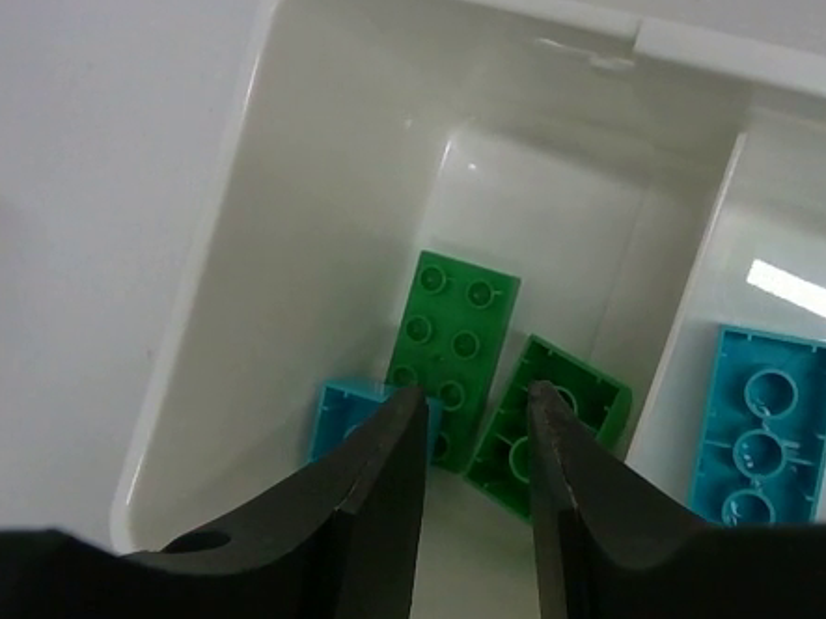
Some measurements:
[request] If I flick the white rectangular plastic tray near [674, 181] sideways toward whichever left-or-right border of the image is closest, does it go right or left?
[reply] right
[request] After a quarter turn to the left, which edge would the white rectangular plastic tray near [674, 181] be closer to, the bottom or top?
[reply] top
